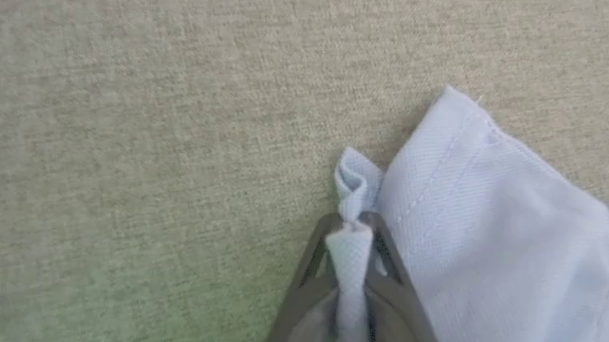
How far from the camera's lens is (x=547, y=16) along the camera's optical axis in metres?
0.129

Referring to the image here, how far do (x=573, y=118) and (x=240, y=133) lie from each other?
0.343 ft

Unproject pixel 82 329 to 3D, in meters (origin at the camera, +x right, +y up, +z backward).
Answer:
(-0.049, -0.035, -0.088)

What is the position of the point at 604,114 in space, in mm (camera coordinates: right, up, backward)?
(100, 19, -125)

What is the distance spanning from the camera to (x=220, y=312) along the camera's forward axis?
93 mm

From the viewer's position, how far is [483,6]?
0.409ft

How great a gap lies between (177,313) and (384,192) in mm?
59

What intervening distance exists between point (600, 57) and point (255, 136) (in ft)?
0.396

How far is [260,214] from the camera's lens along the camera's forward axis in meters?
0.099

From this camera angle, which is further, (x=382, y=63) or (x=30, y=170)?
(x=382, y=63)

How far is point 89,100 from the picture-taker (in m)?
0.099

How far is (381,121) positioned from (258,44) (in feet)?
0.126

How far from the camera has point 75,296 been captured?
0.293 ft

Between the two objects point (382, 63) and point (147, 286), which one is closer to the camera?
point (147, 286)

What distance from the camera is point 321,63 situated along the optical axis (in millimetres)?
110

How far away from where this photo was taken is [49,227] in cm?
9.1

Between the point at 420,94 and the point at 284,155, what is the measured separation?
43 millimetres

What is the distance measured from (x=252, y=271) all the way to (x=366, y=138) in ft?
0.151

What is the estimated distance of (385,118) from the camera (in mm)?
110

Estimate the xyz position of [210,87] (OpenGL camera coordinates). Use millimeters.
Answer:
(-23, 21, -104)
